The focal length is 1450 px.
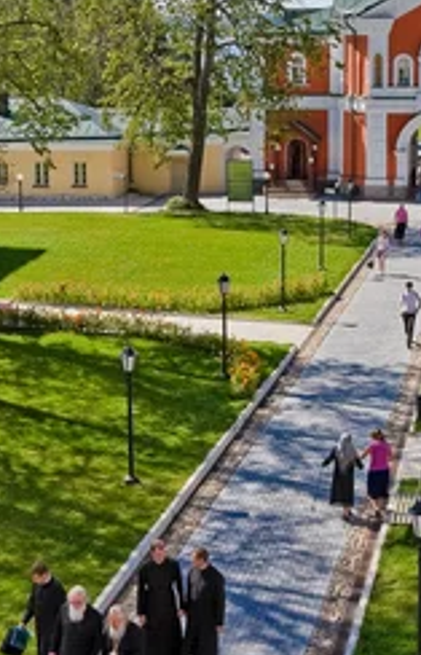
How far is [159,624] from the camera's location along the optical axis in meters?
13.5

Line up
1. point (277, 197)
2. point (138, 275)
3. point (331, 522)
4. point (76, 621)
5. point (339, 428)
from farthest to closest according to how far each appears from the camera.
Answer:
point (277, 197)
point (138, 275)
point (339, 428)
point (331, 522)
point (76, 621)

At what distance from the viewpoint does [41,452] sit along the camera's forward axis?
20.9 meters

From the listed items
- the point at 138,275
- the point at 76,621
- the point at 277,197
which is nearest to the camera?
the point at 76,621

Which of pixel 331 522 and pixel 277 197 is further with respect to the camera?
pixel 277 197

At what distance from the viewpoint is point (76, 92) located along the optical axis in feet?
92.4

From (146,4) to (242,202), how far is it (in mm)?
7973

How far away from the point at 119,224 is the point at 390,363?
18270 mm

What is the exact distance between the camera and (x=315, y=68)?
51470mm

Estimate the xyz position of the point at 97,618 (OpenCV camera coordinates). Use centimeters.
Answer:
(-98, 253, 1263)

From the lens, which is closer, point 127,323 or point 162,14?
point 127,323

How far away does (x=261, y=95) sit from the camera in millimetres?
46263

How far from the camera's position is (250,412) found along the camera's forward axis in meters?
23.2

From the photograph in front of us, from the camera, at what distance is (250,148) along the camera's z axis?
54270 millimetres

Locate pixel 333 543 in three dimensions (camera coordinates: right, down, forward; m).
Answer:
(1.47, 2.57, 17.20)

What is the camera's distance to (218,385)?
81.0 feet

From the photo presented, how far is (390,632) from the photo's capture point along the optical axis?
47.2 ft

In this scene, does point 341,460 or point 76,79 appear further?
point 76,79

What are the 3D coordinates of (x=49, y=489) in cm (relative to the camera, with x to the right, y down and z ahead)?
(-212, 214, 1923)

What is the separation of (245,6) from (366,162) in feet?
29.8

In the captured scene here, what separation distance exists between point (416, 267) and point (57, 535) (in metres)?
21.7

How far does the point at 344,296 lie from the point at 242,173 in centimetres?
1645

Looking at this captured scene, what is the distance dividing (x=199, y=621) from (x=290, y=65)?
38994 mm
